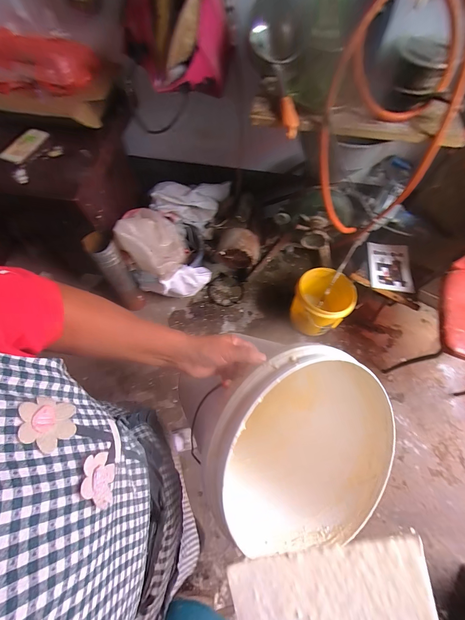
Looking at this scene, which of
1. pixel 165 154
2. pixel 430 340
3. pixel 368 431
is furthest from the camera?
pixel 430 340

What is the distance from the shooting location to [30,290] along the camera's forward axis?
0.904 feet

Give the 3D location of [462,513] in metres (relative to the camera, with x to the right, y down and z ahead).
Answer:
(0.967, 0.859, 1.080)

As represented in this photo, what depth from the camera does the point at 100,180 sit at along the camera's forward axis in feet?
3.21

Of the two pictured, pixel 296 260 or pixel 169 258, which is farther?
pixel 296 260

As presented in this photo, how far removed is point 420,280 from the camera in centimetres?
122.4

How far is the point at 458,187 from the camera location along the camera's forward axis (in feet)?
3.23

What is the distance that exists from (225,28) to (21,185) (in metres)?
0.79

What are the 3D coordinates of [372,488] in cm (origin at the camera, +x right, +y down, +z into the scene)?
(23.4, 29.9, 43.0)

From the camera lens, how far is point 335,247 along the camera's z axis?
1316mm

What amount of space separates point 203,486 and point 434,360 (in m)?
1.31

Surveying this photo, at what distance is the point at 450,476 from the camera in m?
1.14

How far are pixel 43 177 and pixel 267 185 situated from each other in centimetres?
89.7

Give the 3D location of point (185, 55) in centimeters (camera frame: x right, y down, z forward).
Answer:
(-12.9, -69.3, 69.9)

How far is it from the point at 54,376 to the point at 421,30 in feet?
3.86

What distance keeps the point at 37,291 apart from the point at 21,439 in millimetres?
167

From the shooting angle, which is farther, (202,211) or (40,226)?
(202,211)

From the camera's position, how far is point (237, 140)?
106.7 centimetres

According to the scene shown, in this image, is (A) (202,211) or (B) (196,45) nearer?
(B) (196,45)

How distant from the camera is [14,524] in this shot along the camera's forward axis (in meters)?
0.15

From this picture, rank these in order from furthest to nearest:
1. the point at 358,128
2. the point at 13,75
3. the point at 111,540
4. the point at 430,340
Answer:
1. the point at 430,340
2. the point at 13,75
3. the point at 358,128
4. the point at 111,540

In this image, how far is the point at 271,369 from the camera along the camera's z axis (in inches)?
13.67

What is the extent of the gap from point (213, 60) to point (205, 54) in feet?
0.12
